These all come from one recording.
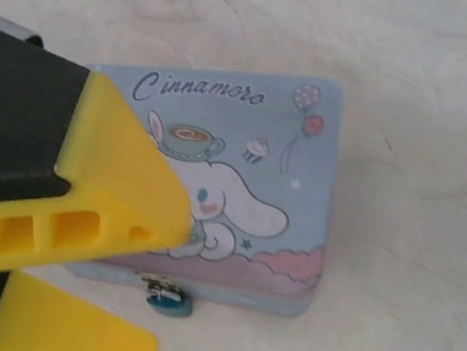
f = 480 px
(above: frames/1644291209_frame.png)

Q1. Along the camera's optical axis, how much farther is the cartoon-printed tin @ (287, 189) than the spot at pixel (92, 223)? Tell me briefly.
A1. Close to 163 mm.

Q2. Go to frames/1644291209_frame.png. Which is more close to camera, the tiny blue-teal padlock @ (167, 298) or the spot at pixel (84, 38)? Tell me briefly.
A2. The tiny blue-teal padlock @ (167, 298), it seems.

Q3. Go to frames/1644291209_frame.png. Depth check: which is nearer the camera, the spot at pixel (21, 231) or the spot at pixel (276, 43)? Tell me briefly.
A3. That would be the spot at pixel (21, 231).

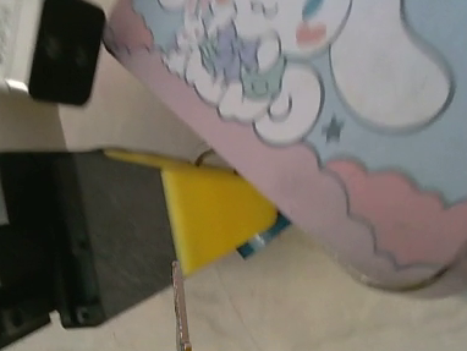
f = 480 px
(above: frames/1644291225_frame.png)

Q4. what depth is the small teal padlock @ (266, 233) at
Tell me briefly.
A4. Roughly 168 mm from the viewpoint.

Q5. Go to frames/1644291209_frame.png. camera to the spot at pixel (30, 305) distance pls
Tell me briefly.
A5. It's roughly 156 mm from the lens.

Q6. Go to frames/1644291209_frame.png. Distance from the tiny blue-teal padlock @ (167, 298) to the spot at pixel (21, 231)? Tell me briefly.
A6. approx 200 mm

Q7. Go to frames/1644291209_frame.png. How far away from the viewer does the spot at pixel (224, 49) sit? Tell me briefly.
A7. It's roughly 403 mm from the lens.

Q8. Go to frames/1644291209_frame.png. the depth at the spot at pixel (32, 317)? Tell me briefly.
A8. It's about 153 mm away.

